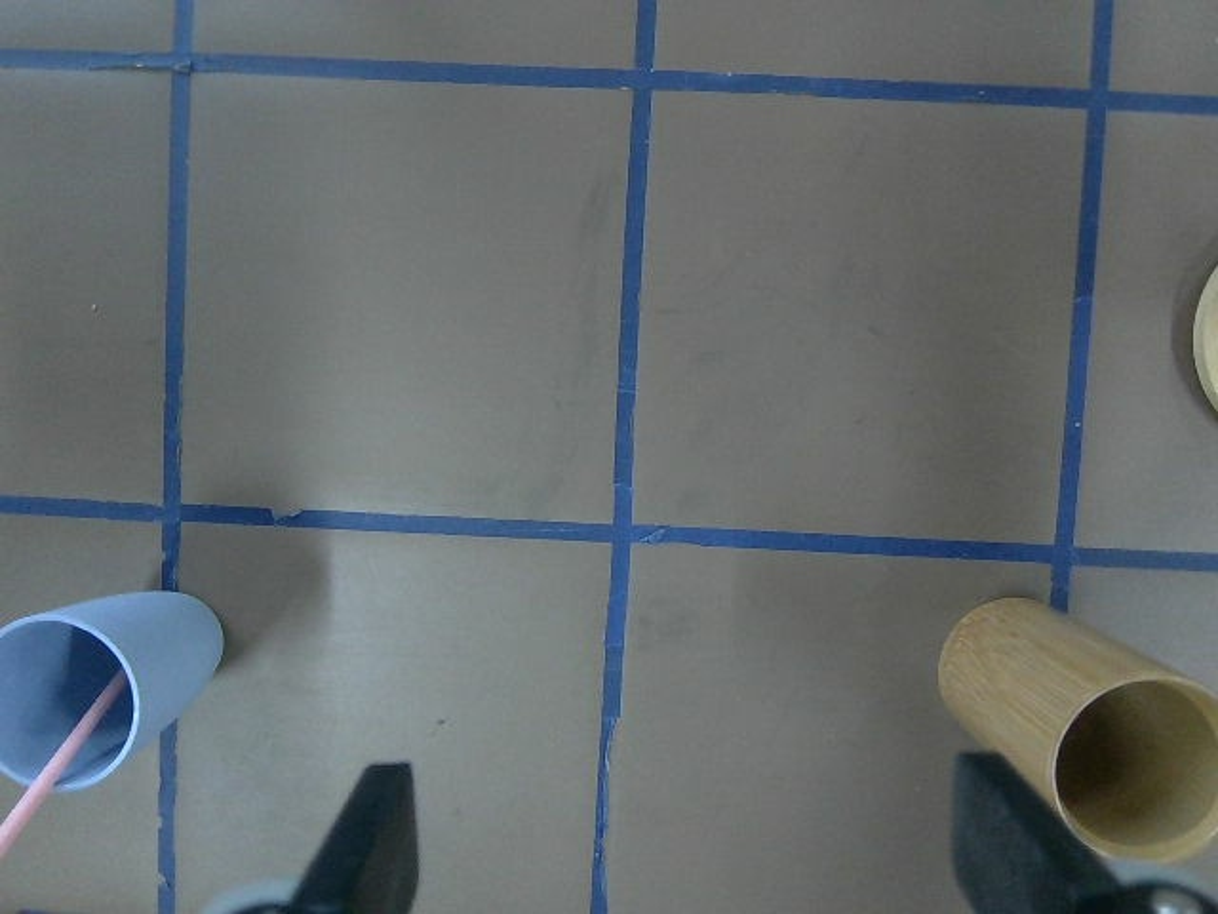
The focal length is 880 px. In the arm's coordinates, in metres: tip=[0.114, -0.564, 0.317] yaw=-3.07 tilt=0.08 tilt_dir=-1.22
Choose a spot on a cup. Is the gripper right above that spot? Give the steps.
Cup: pixel (94, 675)
Going straight down, the gripper lands at: (651, 556)
Offset right in the image ≈ -0.293 m
Offset up in the image ≈ -0.053 m
Image right, in the arm's axes = (cos(yaw), sin(yaw)) = (cos(-3.07), sin(-3.07)) = (-0.997, -0.072)
Image up, in the arm's axes = (-sin(yaw), cos(yaw)) = (0.072, -0.997)
Move = offset right · image right + offset up · image up = -0.293 · (-0.997, -0.072) + (-0.053) · (0.072, -0.997) = (0.288, 0.074) m
Target = tip + move = (0.114, -0.564) + (0.288, 0.074) = (0.402, -0.490) m
Distance to move = √(0.288² + 0.074²) = 0.297 m
Lined up (within 0.02 m)? 0.297 ≥ 0.02, so no
